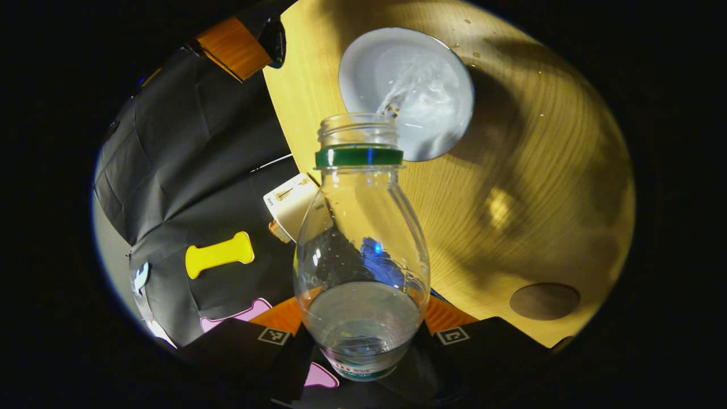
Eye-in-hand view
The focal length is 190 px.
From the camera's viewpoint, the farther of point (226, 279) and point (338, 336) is point (226, 279).
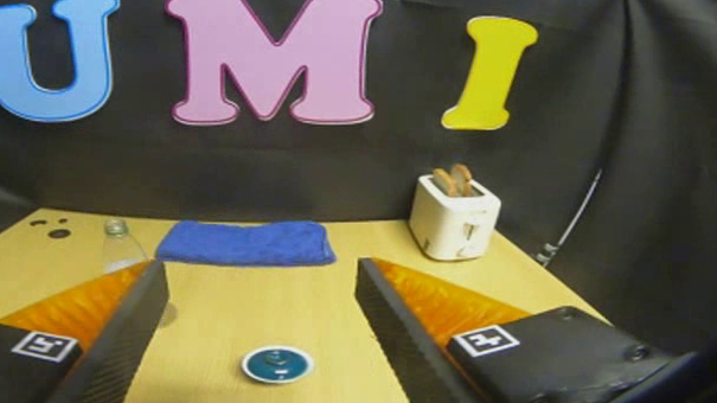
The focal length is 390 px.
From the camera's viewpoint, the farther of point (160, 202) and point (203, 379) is point (160, 202).
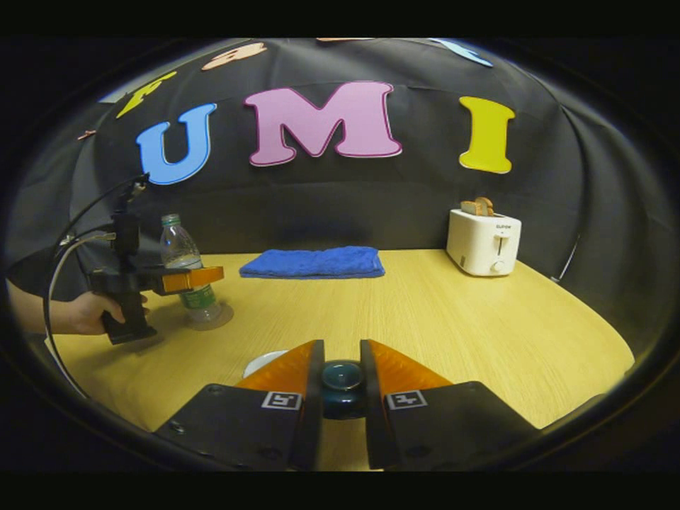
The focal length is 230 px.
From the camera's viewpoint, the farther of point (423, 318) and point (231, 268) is point (231, 268).
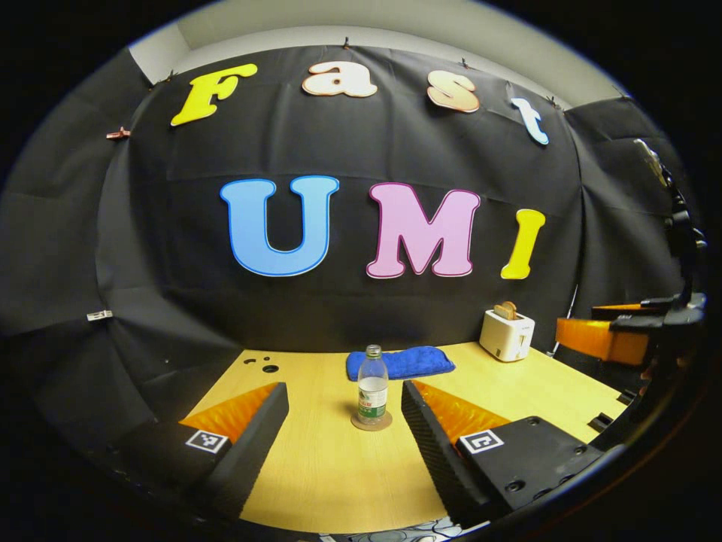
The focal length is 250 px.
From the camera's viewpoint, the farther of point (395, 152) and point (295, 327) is point (295, 327).
